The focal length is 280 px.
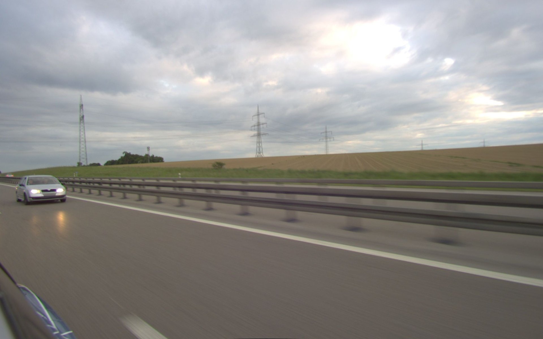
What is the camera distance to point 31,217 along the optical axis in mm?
9672

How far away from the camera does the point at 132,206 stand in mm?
12866

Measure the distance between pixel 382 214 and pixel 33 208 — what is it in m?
14.4

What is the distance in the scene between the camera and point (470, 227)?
521 cm

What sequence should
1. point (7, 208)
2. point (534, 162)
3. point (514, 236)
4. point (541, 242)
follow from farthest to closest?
point (534, 162) → point (7, 208) → point (514, 236) → point (541, 242)

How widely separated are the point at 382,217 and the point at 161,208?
353 inches

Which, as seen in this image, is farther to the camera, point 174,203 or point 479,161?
point 479,161

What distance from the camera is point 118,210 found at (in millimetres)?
11444

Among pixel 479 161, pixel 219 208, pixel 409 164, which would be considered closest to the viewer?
pixel 219 208

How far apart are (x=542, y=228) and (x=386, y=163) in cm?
6909

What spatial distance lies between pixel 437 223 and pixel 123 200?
50.8 feet

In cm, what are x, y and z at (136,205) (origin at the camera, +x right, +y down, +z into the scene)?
(-619, 169, 1333)

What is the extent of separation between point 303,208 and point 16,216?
1013 centimetres

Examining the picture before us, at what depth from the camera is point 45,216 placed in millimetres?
9891

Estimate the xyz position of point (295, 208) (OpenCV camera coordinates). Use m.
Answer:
(0.77, 1.05, 7.73)

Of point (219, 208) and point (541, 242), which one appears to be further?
point (219, 208)

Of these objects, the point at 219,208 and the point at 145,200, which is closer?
the point at 219,208

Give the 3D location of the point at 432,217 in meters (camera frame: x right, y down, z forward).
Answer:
(3.30, 0.95, 5.65)

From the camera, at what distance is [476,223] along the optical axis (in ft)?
16.8

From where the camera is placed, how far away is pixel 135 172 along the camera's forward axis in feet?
218

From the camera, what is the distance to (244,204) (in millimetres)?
9093

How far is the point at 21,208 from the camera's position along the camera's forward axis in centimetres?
1258

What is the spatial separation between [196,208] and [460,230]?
8.97m
